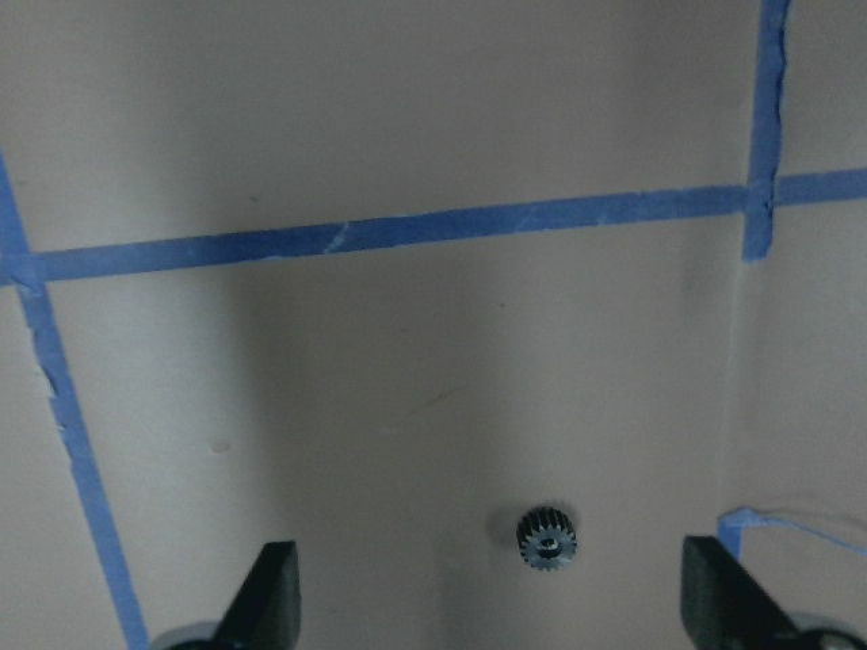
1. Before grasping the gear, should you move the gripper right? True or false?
True
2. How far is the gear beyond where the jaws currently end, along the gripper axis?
0.070 m
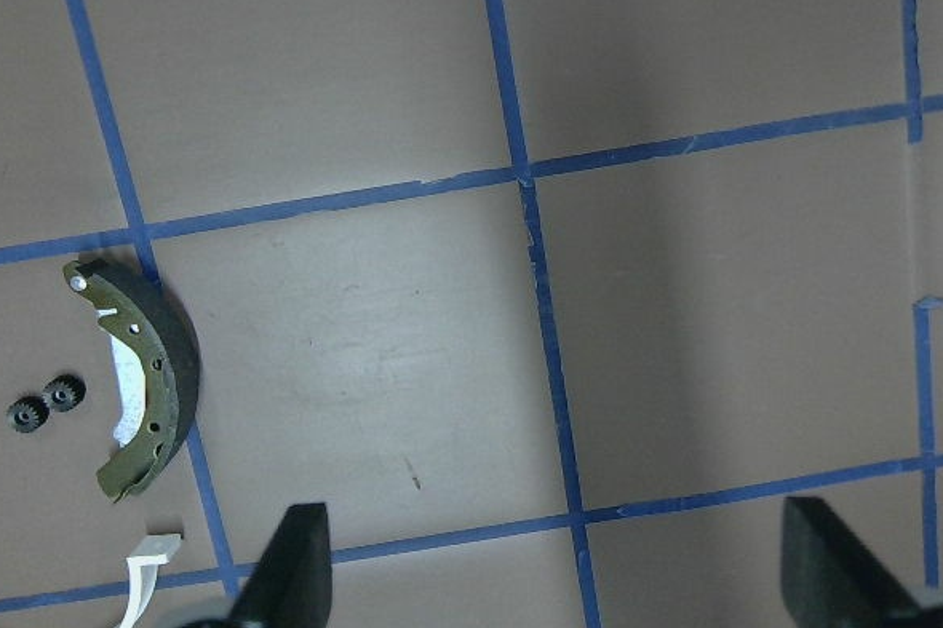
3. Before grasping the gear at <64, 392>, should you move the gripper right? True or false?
False
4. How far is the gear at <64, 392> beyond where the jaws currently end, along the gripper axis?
0.301 m
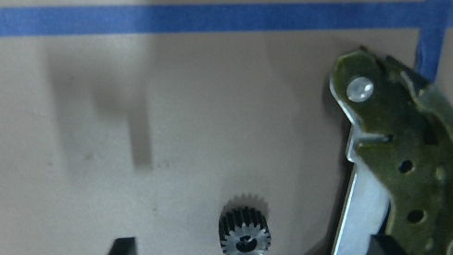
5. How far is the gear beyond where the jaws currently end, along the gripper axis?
0.023 m
